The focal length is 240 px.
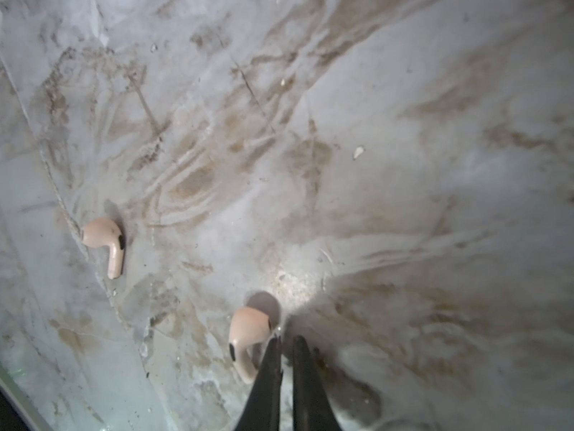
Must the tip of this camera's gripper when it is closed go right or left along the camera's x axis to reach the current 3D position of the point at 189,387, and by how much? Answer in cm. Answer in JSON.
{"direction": "left", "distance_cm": 5.0}

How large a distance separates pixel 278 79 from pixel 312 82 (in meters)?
0.014

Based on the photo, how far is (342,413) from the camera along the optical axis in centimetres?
9.3

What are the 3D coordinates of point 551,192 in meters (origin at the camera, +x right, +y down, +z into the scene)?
(0.068, -0.006, 0.062)

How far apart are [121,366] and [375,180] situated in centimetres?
18.0

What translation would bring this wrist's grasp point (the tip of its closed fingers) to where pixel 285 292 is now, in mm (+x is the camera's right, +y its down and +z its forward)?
(0, -20, 3)

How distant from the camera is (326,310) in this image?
3.59 inches

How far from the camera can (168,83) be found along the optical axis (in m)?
0.109

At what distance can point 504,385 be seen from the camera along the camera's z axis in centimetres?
7.1

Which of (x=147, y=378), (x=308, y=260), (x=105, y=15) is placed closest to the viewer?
(x=308, y=260)

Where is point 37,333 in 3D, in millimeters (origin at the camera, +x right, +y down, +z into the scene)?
(-200, 88, 194)

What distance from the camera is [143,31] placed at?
11.1cm

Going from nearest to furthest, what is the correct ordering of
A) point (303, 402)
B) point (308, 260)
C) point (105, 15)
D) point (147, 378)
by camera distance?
point (303, 402)
point (308, 260)
point (105, 15)
point (147, 378)

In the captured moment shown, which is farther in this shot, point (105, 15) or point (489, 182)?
point (105, 15)

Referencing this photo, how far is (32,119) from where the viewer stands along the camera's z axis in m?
0.158

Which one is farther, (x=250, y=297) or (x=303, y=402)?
(x=250, y=297)

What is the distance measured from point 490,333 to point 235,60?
122mm

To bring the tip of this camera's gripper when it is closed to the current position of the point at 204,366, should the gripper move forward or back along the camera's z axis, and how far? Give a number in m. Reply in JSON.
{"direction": "forward", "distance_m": 0.026}

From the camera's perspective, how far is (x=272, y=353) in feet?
0.270

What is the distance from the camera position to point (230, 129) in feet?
0.323

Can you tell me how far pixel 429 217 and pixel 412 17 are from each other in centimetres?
5.5

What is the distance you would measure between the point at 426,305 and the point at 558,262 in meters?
0.034

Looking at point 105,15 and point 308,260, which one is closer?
point 308,260

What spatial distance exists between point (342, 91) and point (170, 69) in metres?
0.079

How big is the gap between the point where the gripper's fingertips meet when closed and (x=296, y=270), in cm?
3.0

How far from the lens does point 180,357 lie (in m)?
0.127

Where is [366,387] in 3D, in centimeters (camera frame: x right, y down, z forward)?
(2.9, 5.9, 8.8)
